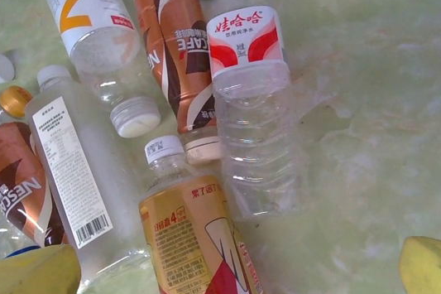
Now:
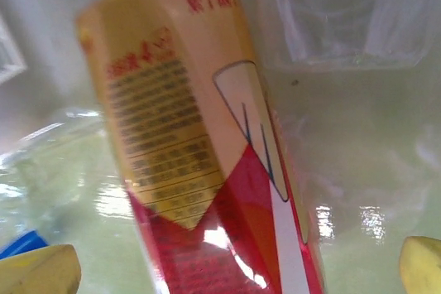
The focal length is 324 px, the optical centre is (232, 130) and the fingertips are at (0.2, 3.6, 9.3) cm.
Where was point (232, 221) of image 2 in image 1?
out of view
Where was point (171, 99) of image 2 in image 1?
[185, 239]
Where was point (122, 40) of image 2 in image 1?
[163, 212]
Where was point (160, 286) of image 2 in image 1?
out of view
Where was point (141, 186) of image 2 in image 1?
[170, 286]
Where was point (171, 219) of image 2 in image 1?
out of view
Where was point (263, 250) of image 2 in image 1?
out of view
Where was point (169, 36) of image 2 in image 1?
[184, 209]
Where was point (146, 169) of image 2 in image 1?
[173, 276]
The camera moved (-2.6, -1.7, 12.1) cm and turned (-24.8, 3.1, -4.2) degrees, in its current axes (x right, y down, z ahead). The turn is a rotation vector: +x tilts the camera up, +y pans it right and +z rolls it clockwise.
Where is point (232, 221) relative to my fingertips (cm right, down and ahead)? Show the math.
Match in image 1: out of view, so can't triangulate
Depth by eye ≈ 10.4 cm
Right of the camera = (x - centre x) * depth / focal length = (232 - 232) * 10.4 / 324 = 0.0 cm
Down from the camera = (y - centre y) * depth / focal length = (221 - 130) * 10.4 / 324 = 2.9 cm
Offset = (right, down, depth) - fingertips = (0.0, 2.9, 10.4) - (0.2, 3.6, 9.3) = (-0.2, -0.7, 1.1) cm
Would the fingertips close on that exact spot? maybe
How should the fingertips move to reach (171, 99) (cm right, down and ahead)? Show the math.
Match in image 1: (185, 239)
Lens distortion: small
With the camera's turn undone = (185, 239) rotated by (24.8, -3.1, 4.2) degrees = (167, 91)
Disparity in y = 91 - 99 = -8 px, too small to triangulate
Depth by eye ≈ 10.1 cm
Right of the camera = (x - centre x) * depth / focal length = (171 - 232) * 10.1 / 324 = -1.9 cm
Down from the camera = (y - centre y) * depth / focal length = (99 - 130) * 10.1 / 324 = -1.0 cm
Offset = (right, down, depth) - fingertips = (-1.9, -1.0, 10.1) - (0.2, 3.6, 9.3) = (-2.1, -4.6, 0.8) cm
Would the fingertips close on that exact spot? no
